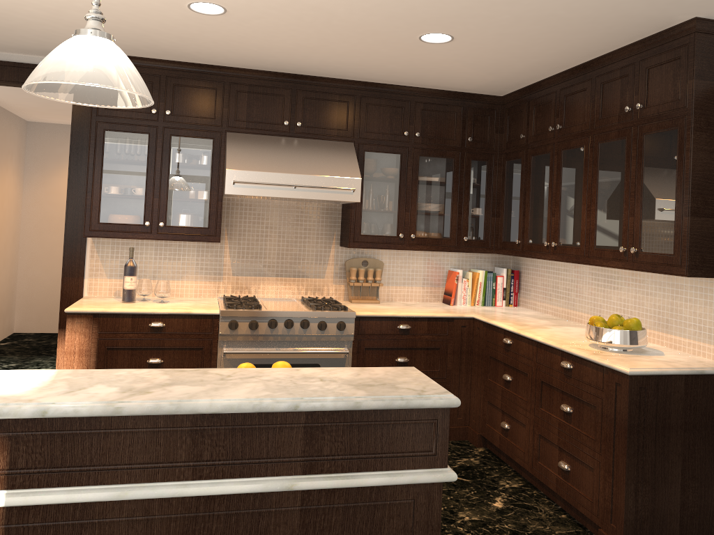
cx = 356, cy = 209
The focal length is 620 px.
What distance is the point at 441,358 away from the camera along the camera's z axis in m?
4.42

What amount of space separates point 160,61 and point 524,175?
2.71 m

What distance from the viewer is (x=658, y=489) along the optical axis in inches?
114

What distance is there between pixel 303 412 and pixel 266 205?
3.36 meters

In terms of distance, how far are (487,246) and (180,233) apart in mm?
2327

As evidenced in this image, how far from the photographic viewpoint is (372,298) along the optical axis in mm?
4866

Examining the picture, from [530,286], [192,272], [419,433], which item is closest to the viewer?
[419,433]

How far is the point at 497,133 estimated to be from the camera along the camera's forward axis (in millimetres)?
4889

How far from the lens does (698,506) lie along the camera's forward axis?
294 cm

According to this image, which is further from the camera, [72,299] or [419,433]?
[72,299]

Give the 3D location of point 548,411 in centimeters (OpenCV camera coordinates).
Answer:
(109, 115, 351)

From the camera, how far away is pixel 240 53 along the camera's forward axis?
13.2 feet

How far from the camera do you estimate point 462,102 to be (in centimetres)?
482

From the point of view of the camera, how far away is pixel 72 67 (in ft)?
4.86

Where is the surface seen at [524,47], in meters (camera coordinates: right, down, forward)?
(0.98, -0.94, 3.59)

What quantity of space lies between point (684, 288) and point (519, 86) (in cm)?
187

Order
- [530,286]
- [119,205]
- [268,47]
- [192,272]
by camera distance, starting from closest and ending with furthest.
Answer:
[268,47] → [119,205] → [192,272] → [530,286]

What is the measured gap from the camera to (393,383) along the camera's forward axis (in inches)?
64.1

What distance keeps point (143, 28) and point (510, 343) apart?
2.95m

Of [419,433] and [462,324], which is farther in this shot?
[462,324]

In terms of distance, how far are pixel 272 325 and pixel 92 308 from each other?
1126 mm

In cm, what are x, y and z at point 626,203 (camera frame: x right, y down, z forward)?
(149, -3, 340)
